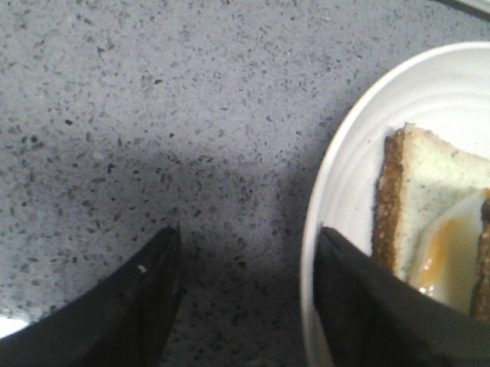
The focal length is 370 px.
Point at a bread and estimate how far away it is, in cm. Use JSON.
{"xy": [427, 175], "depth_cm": 13.8}
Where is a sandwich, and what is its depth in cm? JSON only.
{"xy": [429, 237], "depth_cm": 12.7}
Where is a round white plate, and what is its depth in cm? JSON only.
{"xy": [438, 91], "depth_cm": 15.9}
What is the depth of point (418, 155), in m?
0.140
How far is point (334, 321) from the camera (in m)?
0.099
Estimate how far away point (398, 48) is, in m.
0.175
